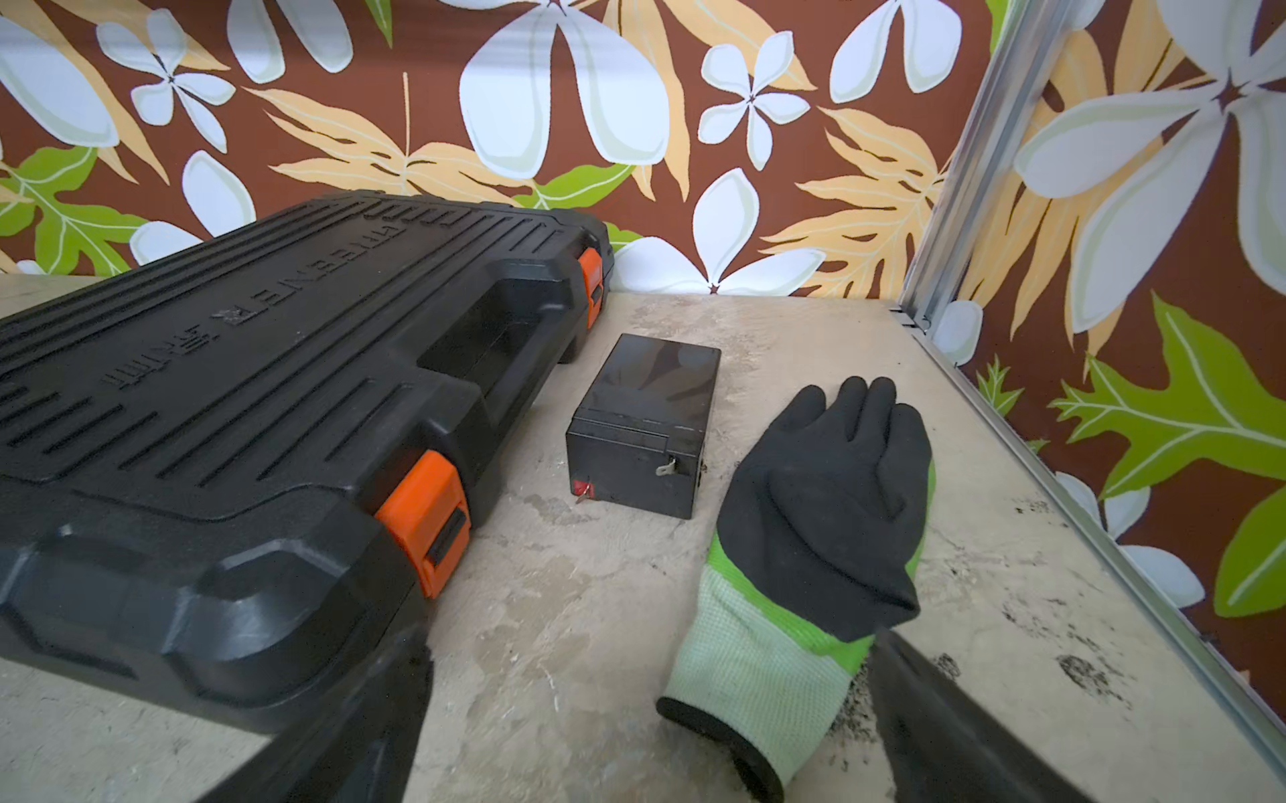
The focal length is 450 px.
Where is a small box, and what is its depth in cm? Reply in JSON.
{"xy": [644, 429], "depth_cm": 22.9}
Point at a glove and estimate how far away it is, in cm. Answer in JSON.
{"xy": [822, 506], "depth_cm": 22.9}
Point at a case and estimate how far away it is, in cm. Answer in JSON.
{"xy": [279, 416], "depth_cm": 18.4}
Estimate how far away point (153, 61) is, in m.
0.384
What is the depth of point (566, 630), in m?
0.202
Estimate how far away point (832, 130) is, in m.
0.415
